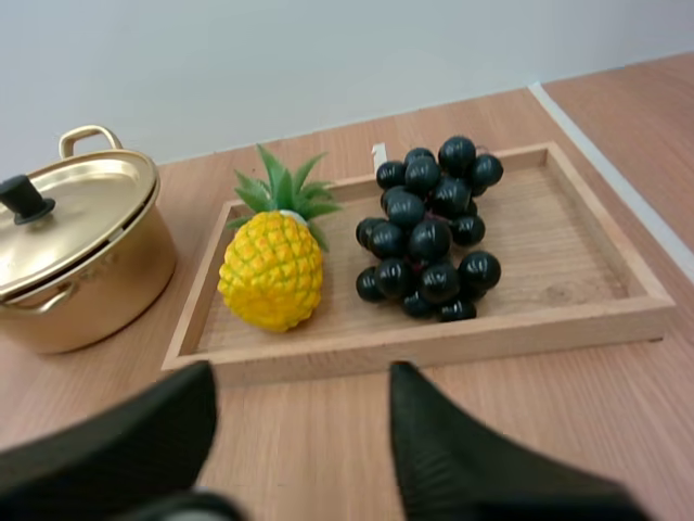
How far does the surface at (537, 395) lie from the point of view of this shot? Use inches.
around 7.9 in

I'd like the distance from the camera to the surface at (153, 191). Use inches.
around 11.5 in

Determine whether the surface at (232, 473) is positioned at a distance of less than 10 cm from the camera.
no

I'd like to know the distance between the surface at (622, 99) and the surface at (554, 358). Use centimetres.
around 28.9 cm

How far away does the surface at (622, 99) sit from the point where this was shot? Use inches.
around 14.7 in

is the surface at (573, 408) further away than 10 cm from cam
yes

